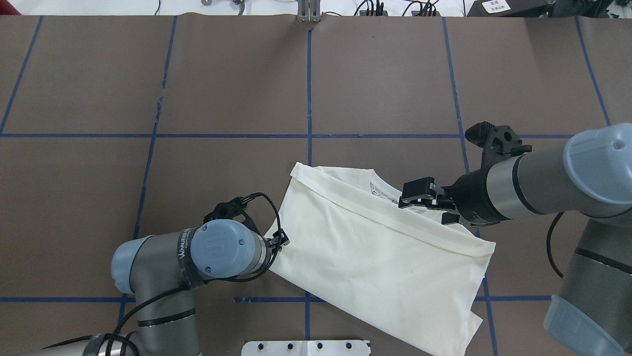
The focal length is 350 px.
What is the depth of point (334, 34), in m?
1.024
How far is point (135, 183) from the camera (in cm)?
85.2
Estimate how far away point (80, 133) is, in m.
0.894
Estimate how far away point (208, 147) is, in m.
0.888
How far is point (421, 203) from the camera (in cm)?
54.5
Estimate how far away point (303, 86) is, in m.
0.953
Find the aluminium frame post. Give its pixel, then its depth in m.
(308, 11), 0.989 m
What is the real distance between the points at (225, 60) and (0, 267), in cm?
72.6
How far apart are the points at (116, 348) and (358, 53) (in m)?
0.879
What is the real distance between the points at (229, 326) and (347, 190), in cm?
39.8
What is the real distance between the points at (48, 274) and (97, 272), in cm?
10.6
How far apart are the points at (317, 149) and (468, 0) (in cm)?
82.4
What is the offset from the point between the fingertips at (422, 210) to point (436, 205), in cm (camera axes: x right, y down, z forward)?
-0.4, -1.5, -8.2
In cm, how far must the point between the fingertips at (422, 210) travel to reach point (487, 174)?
18.0
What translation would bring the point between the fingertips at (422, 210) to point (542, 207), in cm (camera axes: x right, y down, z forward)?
6.6, -2.5, -22.4
